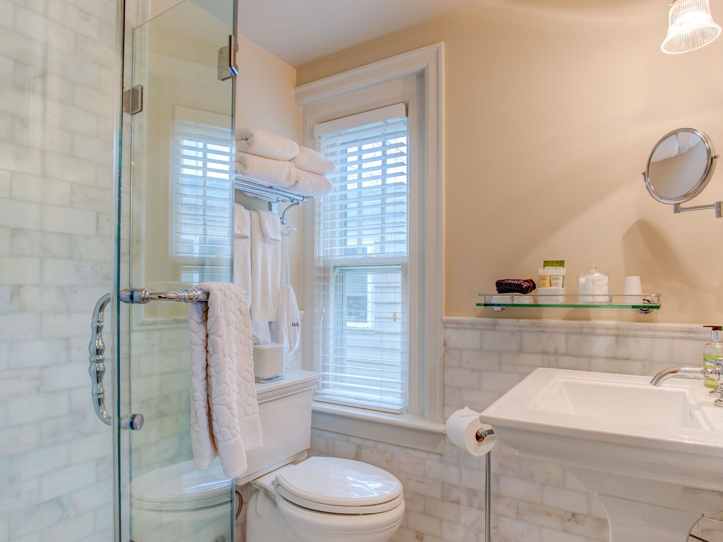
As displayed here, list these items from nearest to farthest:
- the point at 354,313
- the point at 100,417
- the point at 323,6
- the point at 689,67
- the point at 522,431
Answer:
1. the point at 522,431
2. the point at 100,417
3. the point at 689,67
4. the point at 323,6
5. the point at 354,313

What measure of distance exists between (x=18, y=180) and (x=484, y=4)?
192 centimetres

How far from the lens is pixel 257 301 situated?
6.63 ft

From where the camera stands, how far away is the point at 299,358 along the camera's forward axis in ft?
7.99

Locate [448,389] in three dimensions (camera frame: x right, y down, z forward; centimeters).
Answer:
(39, 53, 202)

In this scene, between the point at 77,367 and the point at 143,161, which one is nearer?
the point at 143,161

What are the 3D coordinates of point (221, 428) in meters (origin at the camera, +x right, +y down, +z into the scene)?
(-0.37, 0.41, 1.18)

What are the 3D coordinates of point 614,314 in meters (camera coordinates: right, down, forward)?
(0.96, 0.17, 1.70)

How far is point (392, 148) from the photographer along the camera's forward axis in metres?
2.29

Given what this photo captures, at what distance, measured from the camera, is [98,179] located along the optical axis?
1493 millimetres

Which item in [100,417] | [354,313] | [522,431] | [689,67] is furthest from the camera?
[354,313]

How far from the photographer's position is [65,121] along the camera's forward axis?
1.40 metres

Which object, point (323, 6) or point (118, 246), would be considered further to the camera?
point (323, 6)

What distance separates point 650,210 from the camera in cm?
165

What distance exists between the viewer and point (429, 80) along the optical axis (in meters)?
2.11

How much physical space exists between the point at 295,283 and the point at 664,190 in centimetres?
173

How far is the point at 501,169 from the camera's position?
194 cm

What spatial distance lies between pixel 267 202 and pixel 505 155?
45.2 inches

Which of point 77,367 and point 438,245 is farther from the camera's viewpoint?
point 438,245

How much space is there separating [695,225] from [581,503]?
3.60 feet

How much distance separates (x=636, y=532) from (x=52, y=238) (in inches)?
69.6

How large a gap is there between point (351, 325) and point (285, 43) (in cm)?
152

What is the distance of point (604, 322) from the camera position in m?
1.70
